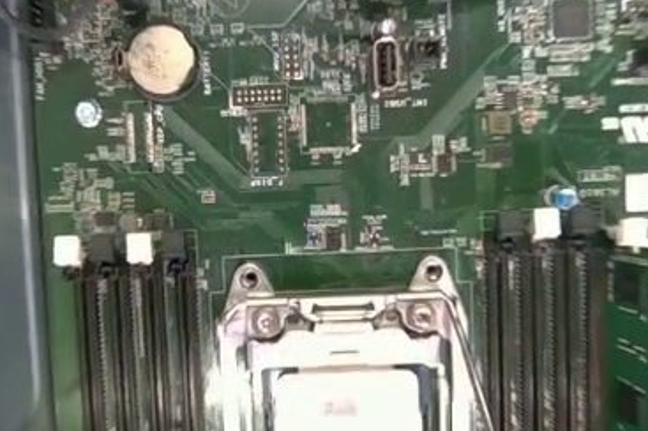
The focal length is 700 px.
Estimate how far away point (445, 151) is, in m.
0.211
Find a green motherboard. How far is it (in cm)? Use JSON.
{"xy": [541, 182], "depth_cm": 21.2}
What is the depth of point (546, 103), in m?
0.210
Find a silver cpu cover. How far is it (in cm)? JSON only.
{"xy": [341, 378], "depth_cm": 20.8}
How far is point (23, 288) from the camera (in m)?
0.205
